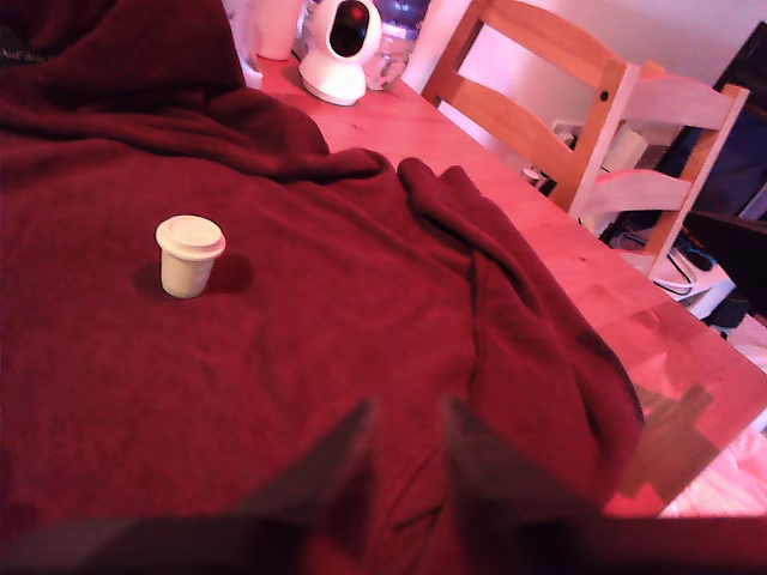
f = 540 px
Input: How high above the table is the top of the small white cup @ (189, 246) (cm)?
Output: 4.2 cm
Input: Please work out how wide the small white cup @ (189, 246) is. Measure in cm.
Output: 2.9 cm
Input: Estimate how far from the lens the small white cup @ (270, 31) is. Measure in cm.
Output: 65.3 cm
